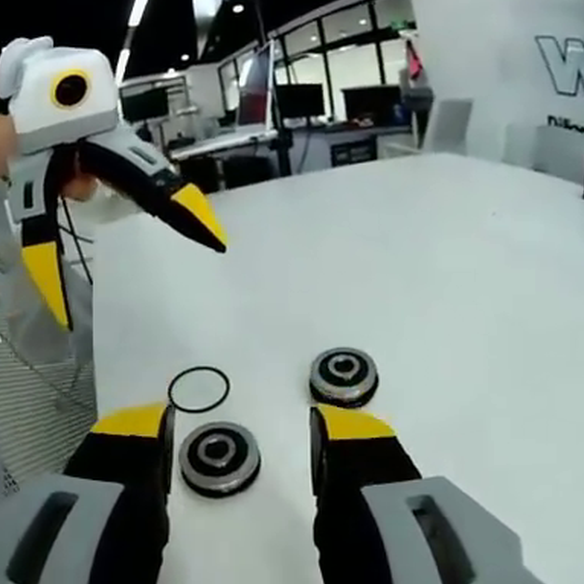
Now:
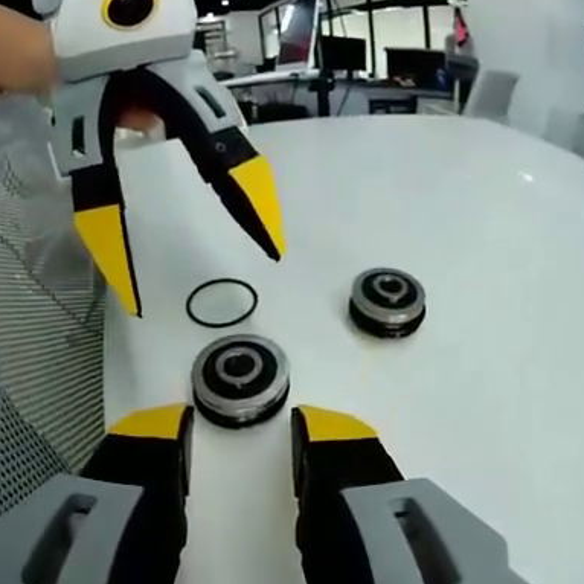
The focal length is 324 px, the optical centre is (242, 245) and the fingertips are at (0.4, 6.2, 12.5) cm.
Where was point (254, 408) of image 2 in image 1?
[232, 482]
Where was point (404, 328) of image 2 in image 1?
[360, 400]
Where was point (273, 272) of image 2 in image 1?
[241, 354]
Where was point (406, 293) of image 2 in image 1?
[358, 370]
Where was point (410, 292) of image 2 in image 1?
[362, 368]
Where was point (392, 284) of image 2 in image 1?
[345, 364]
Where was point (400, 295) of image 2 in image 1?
[353, 373]
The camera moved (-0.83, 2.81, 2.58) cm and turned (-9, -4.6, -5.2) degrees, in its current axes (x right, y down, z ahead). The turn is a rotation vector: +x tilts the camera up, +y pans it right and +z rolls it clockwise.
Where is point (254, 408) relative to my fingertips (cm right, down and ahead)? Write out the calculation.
In image 1: (232, 482)
Lens distortion: too large to triangulate
Depth by eye ≈ 11.4 cm
Right of the camera ≈ 0.4 cm
Down from the camera ≈ 6.3 cm
From the fingertips = (right, down, depth) - fingertips = (0.4, 6.3, 11.4) - (0.4, 6.2, 12.5) = (0.0, 0.1, -1.1) cm
Between the fingers? yes
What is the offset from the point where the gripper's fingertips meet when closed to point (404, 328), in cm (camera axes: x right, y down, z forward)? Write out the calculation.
In image 1: (360, 400)
Lens distortion: too large to triangulate
Depth by eye ≈ 14.7 cm
Right of the camera ≈ 8.3 cm
Down from the camera ≈ 4.3 cm
From the fingertips = (right, down, depth) - fingertips = (8.3, 4.3, 14.7) - (0.4, 6.2, 12.5) = (7.9, -1.9, 2.2) cm
Between the fingers? no
